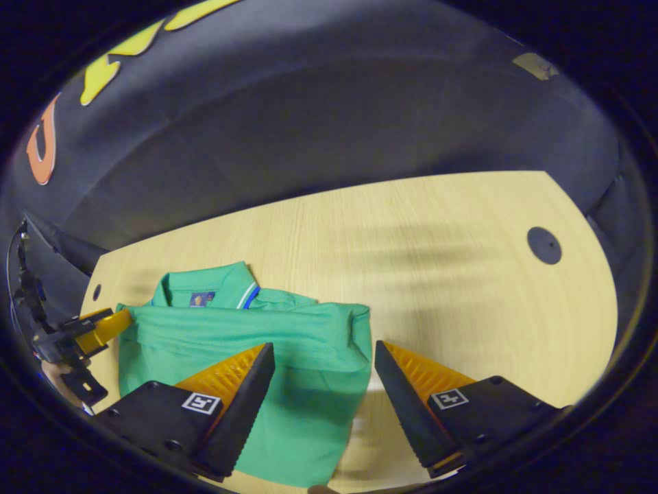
(1) How distant is the surface at column 369, row 112 from the surface at column 425, row 383?
Solution: 266 mm
(2) Estimate depth: the surface at column 430, row 201.
Solution: 243 mm
(3) What's the depth of the surface at column 253, row 353 in this frame?
Solution: 123 mm
(4) Which is farther away in this picture, the surface at column 397, row 405 or the surface at column 475, row 291?
Solution: the surface at column 475, row 291
